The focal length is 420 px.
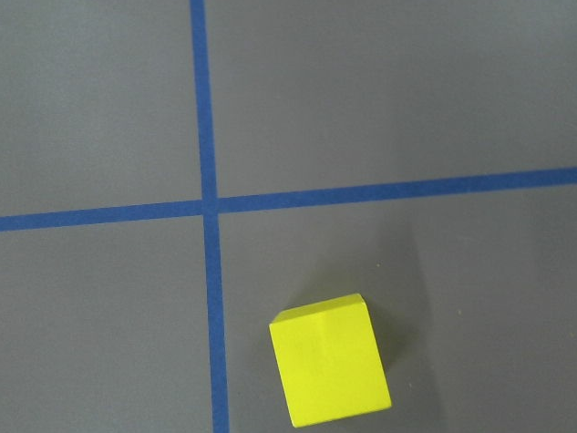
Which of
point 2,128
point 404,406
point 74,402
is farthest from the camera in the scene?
point 2,128

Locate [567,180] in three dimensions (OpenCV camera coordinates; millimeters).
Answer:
(165, -21, 250)

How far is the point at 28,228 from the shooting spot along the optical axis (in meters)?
0.287

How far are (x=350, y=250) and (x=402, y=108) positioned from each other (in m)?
0.094

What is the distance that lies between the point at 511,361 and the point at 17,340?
312 millimetres

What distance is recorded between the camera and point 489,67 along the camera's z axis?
0.260 meters

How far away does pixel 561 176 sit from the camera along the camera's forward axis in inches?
9.85

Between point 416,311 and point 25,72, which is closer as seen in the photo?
point 416,311

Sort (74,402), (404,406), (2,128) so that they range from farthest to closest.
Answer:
(2,128) → (74,402) → (404,406)

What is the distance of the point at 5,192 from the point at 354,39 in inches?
10.15

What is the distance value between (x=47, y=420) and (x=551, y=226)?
1.106 feet

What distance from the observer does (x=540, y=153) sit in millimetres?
252

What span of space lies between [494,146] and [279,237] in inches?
5.59

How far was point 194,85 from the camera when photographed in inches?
11.08

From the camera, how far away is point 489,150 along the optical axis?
0.840ft

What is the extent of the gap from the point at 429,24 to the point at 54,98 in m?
0.256

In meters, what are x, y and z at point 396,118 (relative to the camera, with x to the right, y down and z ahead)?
(0.067, -0.061, 0.264)

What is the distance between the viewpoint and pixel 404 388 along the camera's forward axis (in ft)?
0.822

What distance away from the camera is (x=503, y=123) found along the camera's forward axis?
25.6cm

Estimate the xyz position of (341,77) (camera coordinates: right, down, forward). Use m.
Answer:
(0.034, -0.089, 0.270)

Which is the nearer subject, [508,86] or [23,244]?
[508,86]

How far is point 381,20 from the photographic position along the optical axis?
0.270 m

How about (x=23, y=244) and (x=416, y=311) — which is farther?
(x=23, y=244)
